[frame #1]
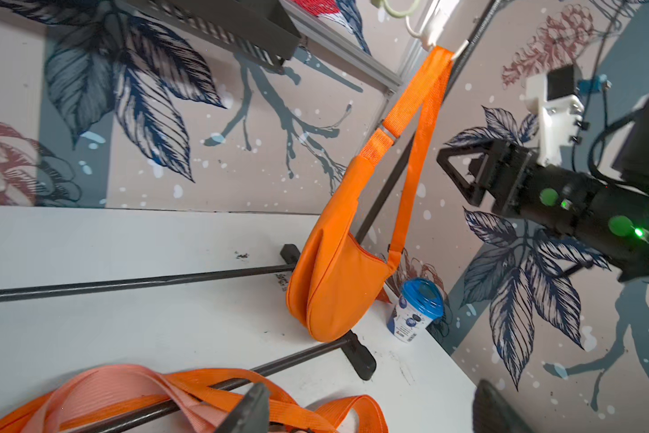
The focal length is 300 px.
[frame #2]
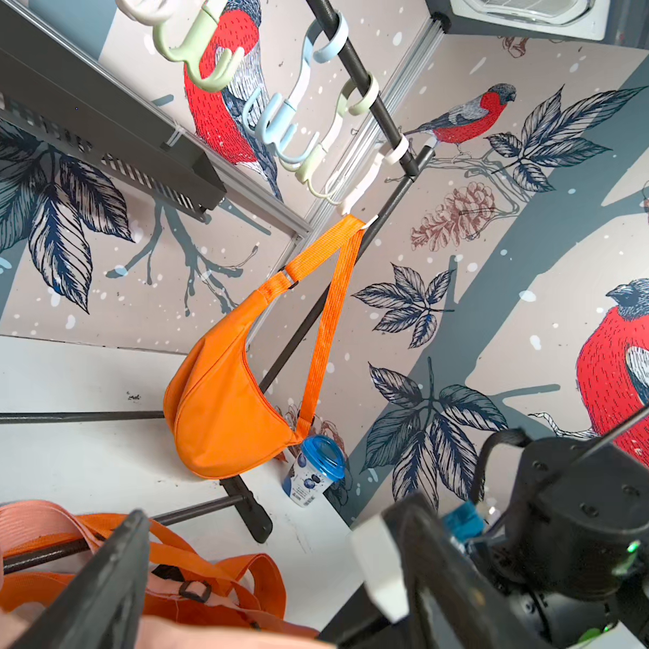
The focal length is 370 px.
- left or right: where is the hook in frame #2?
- left
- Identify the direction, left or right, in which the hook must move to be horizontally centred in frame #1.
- left
